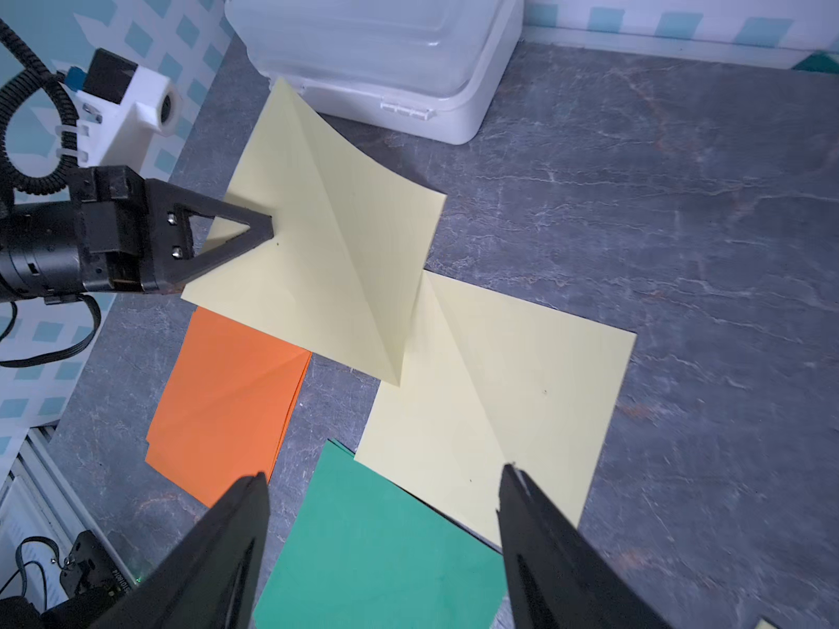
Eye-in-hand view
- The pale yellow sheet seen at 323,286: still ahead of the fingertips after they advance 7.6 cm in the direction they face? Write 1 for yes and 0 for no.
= 1
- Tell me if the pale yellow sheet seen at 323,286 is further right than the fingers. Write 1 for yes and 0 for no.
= 0
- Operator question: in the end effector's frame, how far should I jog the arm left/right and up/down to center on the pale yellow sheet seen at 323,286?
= 4.3 cm left, 2.2 cm down
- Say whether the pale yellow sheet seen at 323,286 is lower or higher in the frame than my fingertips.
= higher
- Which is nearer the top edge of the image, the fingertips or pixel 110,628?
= the fingertips
